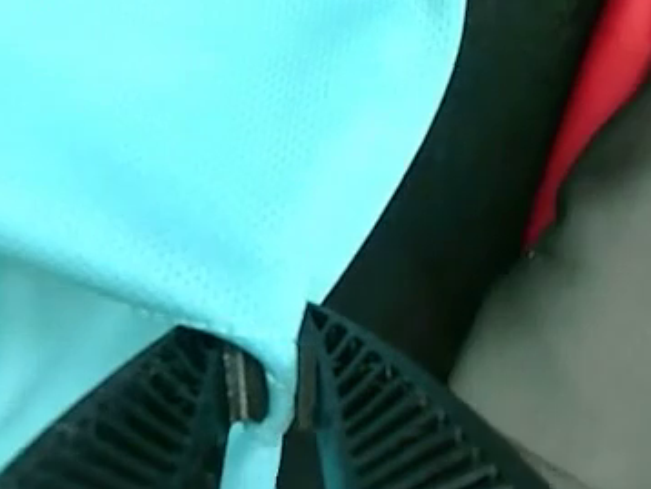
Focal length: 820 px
Operator: How far is point [648, 317] from where the picture was taken? No need to be exact.
Robot: 16 centimetres
Operator: Camera-to-point [544, 339] range? No need to be exact.
Robot: 17 centimetres
Operator: Distance, point [544, 339] to point [648, 317]? No need to be exact.
Robot: 2 centimetres
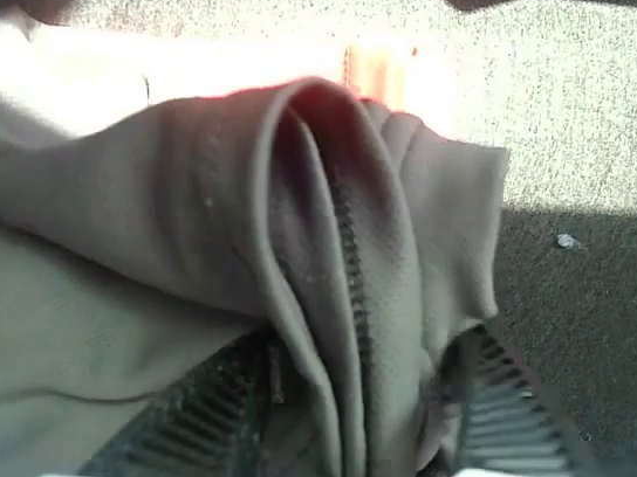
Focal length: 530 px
Operator: How far is point [591, 242] from where the picture was taken? No need to be exact.
Robot: 23 centimetres
Operator: Camera-to-point [573, 344] range? No need to be exact.
Robot: 22 centimetres
Operator: Distance, point [584, 250] to point [525, 429]? No need to be exact.
Robot: 16 centimetres
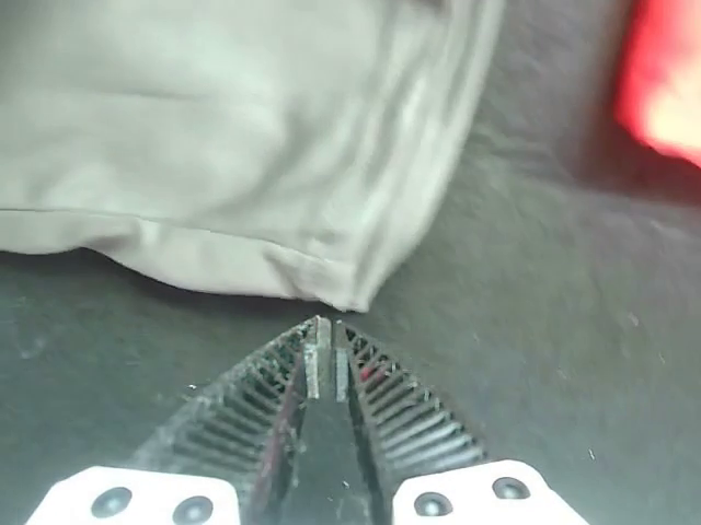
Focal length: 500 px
Operator: How far is point [85, 82] from where the picture was taken? No need to be exact.
Robot: 19 centimetres
Operator: Camera-to-point [150, 77] range? No need to be exact.
Robot: 19 centimetres
Operator: Distance, point [150, 77] to point [551, 263]? No need to be exact.
Robot: 17 centimetres
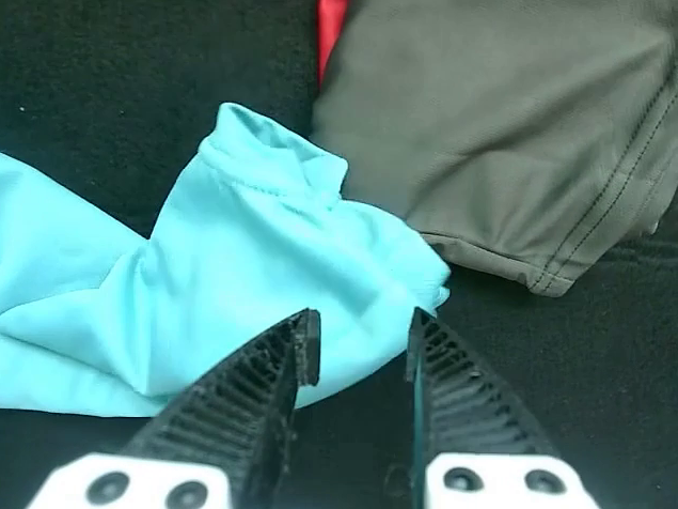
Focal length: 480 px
Operator: How far is point [48, 237] from where the picture was taken? No need to be exact.
Robot: 23 centimetres
Operator: Camera-to-point [673, 474] range? No need to be exact.
Robot: 28 centimetres
Operator: Distance, point [673, 474] to point [574, 184]? No need to be exact.
Robot: 19 centimetres
